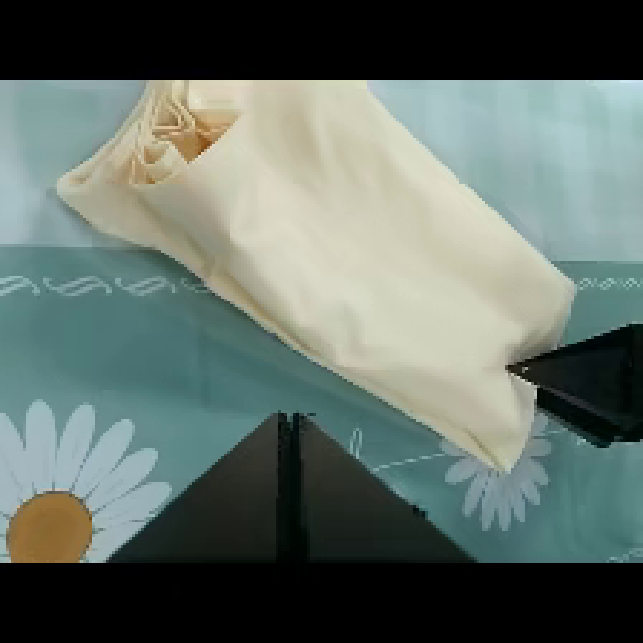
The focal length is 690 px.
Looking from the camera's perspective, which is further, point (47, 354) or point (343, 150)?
point (343, 150)

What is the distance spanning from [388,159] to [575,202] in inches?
8.11

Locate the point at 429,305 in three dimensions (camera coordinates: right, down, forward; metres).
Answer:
(0.082, -0.017, 0.439)

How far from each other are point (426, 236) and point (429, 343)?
0.234 feet

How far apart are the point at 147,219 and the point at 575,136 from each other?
0.392m

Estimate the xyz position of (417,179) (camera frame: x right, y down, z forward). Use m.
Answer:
(0.077, -0.100, 0.449)

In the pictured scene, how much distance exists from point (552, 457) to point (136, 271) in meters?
0.345

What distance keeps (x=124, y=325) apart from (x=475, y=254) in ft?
0.800

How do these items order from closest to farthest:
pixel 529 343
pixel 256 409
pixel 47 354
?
pixel 47 354 → pixel 256 409 → pixel 529 343

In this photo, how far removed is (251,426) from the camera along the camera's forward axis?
0.373m

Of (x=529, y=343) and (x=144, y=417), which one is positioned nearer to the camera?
(x=144, y=417)

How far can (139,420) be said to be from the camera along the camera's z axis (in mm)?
338

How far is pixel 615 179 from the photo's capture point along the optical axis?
60.0 centimetres

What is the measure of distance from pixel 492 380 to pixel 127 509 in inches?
9.67

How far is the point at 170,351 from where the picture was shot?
1.152ft

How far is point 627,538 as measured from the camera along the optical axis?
55.9cm

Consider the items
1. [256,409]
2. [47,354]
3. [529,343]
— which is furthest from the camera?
[529,343]

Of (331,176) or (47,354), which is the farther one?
(331,176)

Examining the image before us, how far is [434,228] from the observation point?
1.477 feet

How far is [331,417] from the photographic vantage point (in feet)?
1.324

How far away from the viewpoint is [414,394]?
42.6 cm

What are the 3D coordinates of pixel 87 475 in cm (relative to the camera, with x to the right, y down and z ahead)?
(-9.9, 6.6, 32.1)

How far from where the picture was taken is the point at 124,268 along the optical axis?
1.121 feet
